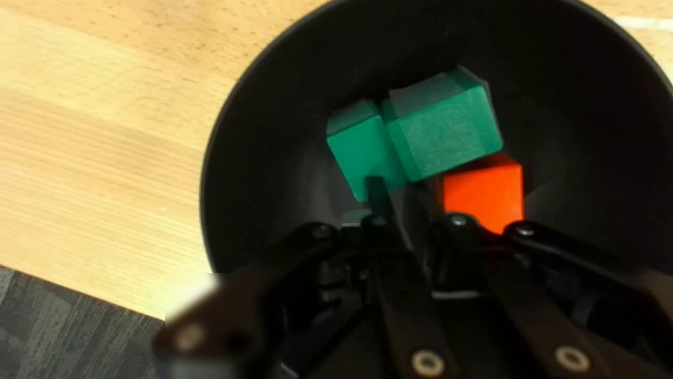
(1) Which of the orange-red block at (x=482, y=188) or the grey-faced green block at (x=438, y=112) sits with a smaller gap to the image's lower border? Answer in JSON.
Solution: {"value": "the orange-red block"}
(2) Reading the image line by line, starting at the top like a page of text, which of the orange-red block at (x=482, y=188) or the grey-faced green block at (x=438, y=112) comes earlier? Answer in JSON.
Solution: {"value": "the grey-faced green block"}
